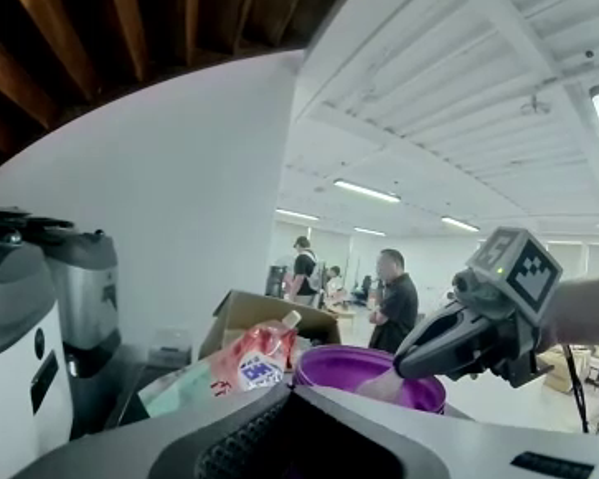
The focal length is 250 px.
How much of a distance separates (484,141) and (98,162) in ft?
10.642

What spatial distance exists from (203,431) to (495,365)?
302mm

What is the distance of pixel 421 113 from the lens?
210.7 cm

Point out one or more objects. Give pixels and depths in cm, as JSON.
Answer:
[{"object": "pale scoop", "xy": [386, 385], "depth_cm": 23.5}, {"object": "tub", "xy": [347, 367], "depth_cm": 32.3}]

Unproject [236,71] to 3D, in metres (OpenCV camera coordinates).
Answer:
(-0.366, -1.023, 1.354)

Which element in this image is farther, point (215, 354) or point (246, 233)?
point (246, 233)

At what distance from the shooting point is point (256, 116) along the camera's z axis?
1436mm

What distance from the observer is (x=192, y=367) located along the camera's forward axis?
30.0cm

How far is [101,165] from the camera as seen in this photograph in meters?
1.086

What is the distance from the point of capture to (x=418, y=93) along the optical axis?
1857 mm

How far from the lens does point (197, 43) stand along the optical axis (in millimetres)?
1194

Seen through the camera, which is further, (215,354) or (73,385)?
(73,385)

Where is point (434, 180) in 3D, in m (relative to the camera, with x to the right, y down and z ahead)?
(1.964, -0.875, 3.400)

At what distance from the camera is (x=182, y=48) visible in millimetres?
1056

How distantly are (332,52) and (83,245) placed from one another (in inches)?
64.64

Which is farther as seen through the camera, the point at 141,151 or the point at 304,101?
the point at 304,101

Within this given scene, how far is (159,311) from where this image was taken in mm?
1238

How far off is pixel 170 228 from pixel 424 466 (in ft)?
4.651
